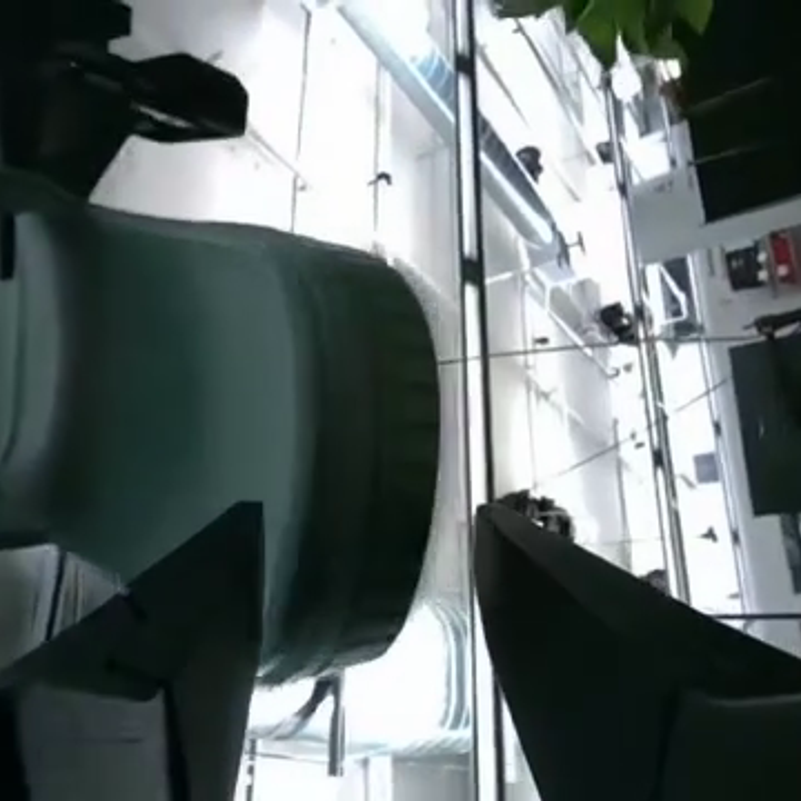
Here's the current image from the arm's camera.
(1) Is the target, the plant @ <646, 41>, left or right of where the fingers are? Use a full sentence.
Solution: To line up with the plant @ <646, 41>, the gripper must shift right.
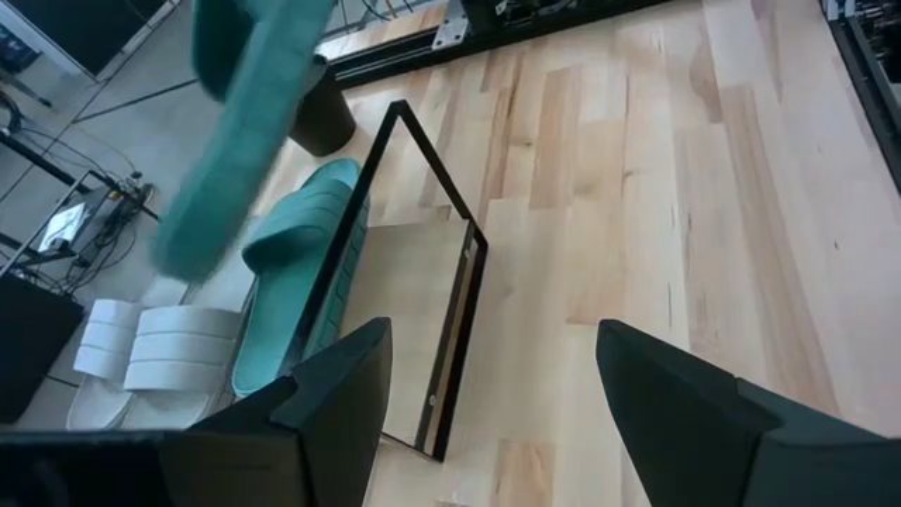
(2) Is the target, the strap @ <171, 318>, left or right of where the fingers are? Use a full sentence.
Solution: To line up with the strap @ <171, 318>, the gripper must shift left.
